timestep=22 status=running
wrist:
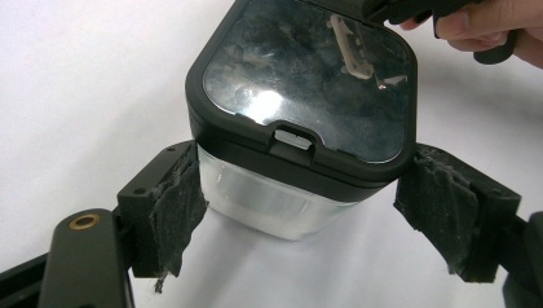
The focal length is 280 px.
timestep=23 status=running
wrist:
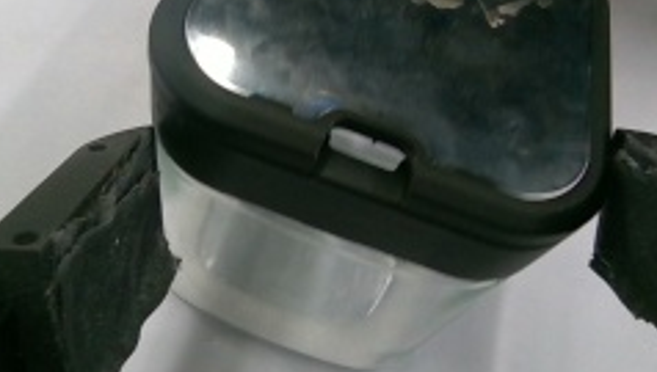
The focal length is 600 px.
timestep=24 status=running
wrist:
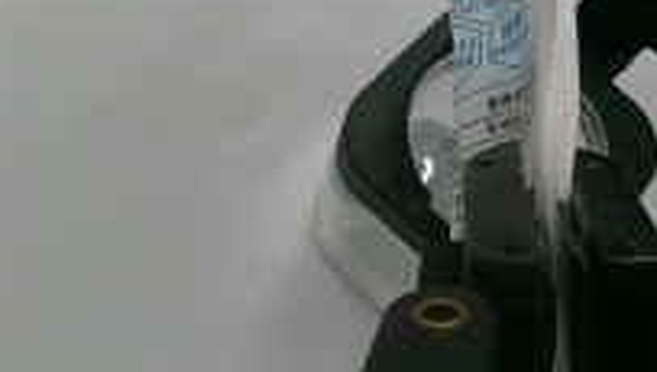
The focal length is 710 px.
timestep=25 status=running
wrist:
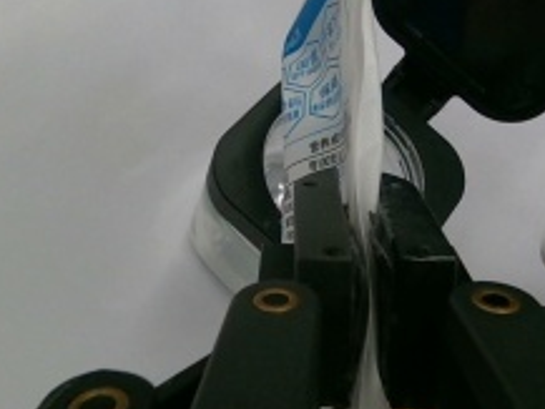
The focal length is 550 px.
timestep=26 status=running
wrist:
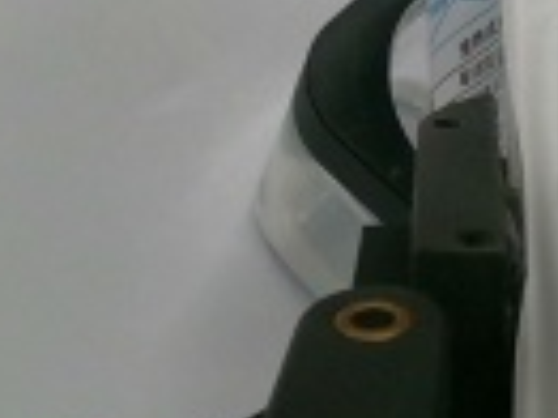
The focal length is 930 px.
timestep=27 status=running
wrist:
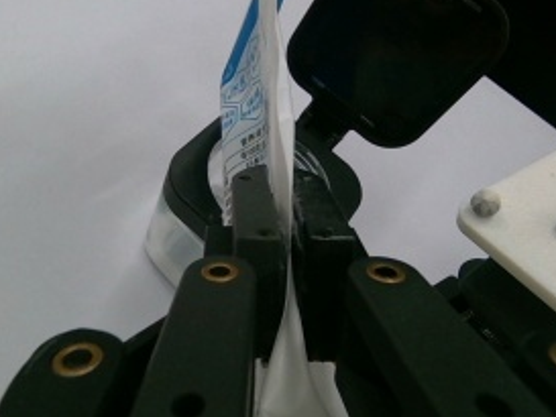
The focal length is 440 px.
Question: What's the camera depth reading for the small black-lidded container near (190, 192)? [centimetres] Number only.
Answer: 17.2

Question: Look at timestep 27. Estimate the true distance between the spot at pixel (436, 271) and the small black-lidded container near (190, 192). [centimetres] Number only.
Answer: 20.6

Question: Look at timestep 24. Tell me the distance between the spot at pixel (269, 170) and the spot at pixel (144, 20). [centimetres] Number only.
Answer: 7.2

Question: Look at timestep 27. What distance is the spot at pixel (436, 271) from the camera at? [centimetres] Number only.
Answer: 31.4

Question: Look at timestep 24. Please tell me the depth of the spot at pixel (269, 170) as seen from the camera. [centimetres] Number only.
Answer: 25.6

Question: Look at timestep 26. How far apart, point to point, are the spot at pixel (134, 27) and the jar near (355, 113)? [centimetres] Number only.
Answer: 11.1

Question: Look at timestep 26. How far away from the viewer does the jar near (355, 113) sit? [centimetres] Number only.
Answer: 17.1

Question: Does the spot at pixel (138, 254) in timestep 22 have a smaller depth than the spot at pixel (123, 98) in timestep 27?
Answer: yep

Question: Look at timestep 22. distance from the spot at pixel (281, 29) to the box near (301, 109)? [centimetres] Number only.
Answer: 3.3

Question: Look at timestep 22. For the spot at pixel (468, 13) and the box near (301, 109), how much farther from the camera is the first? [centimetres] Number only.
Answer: 7.4

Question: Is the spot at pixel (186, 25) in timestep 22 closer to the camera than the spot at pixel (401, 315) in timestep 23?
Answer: nope

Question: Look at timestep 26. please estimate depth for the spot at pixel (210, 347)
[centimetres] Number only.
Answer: 23.5

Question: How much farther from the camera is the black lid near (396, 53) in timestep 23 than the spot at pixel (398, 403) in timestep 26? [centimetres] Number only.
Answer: 3.4

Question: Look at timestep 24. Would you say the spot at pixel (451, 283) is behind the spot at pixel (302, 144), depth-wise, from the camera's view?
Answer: nope

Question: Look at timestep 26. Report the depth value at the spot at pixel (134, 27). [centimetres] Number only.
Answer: 26.3

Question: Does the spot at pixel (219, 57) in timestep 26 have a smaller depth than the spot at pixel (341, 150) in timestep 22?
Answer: nope

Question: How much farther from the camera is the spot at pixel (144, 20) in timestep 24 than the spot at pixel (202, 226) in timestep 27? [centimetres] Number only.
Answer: 9.9

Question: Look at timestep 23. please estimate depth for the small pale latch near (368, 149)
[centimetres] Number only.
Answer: 8.9

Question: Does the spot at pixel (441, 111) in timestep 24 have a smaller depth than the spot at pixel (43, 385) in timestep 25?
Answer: yep

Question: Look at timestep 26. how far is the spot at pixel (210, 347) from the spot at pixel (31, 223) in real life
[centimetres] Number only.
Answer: 5.3

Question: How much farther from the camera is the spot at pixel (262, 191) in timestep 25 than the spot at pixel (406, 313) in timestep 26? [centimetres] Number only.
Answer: 9.5

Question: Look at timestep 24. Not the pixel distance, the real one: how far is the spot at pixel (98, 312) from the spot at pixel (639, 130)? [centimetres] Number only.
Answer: 17.1

